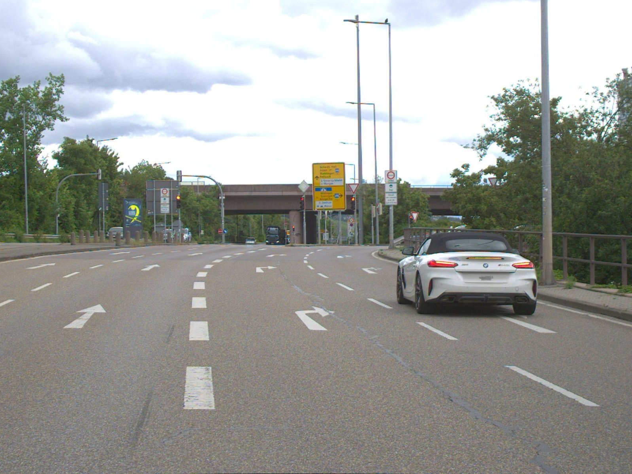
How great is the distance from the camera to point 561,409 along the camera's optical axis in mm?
11039

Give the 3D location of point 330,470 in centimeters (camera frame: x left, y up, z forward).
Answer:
(-9, -140, 820)

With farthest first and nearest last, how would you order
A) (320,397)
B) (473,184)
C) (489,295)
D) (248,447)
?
(473,184) → (489,295) → (320,397) → (248,447)

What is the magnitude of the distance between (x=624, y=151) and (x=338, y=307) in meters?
11.9

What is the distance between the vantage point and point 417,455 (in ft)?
29.0

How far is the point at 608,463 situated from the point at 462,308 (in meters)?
12.5

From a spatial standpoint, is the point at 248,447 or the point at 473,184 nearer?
the point at 248,447

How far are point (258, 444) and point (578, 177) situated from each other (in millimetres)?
22645

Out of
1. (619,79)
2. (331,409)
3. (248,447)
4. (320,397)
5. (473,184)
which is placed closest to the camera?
(248,447)

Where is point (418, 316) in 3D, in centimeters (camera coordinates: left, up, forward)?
(-161, -125, 2135)

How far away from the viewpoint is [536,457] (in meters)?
8.79

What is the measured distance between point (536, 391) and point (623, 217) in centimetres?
1764

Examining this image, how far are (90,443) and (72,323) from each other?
994 cm

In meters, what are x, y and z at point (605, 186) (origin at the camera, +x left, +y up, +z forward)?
(-6.80, 1.17, 31.91)

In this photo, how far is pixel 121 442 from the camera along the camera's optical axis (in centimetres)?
902

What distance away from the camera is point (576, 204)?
3046 cm

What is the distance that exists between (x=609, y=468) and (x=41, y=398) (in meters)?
4.84

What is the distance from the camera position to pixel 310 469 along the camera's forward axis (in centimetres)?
821

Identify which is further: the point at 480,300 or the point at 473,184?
the point at 473,184

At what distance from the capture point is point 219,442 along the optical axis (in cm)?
920

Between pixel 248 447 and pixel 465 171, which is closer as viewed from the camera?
pixel 248 447

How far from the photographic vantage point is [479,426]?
10.1 metres

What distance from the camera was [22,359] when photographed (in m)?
14.2
